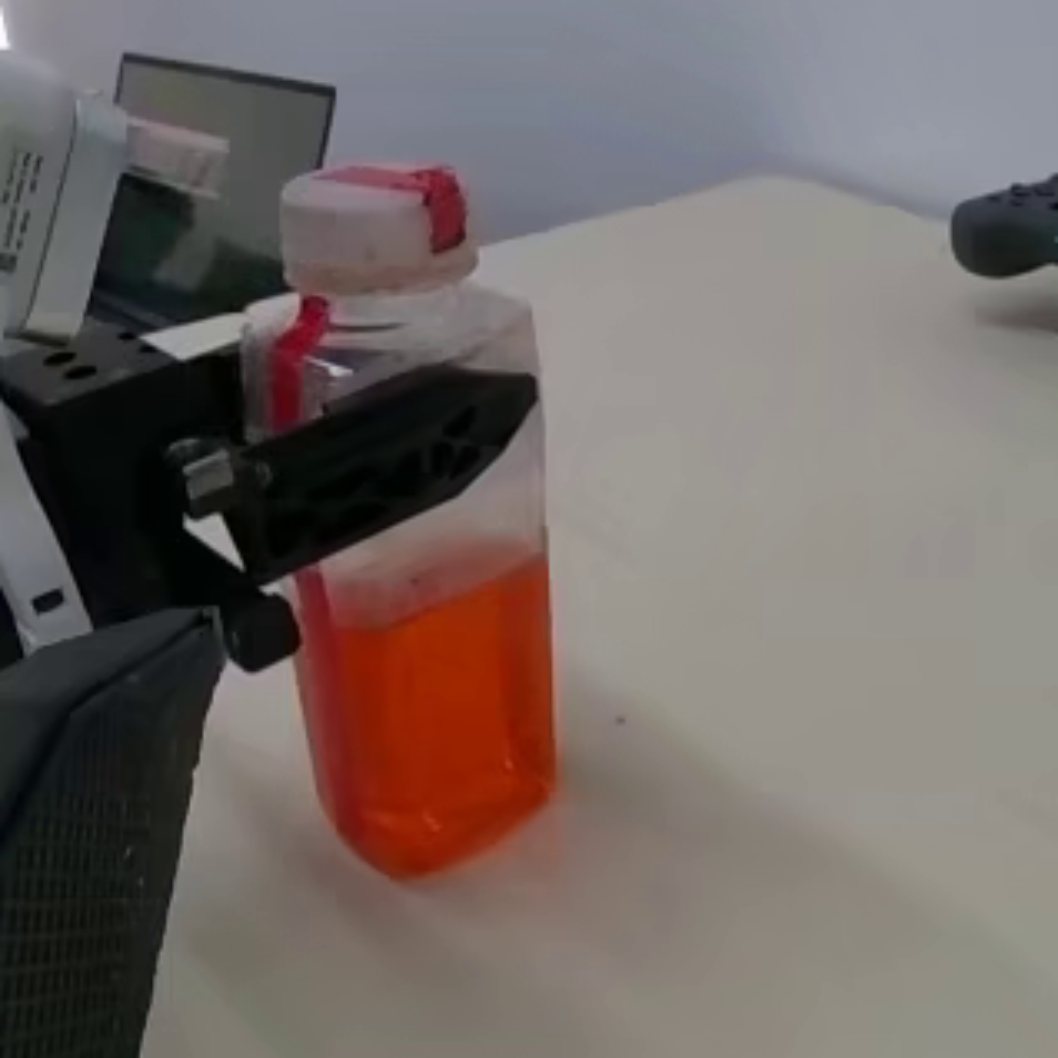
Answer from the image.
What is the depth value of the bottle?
11.8 inches

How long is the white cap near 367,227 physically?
1.5 inches

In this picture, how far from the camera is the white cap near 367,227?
10.4 inches

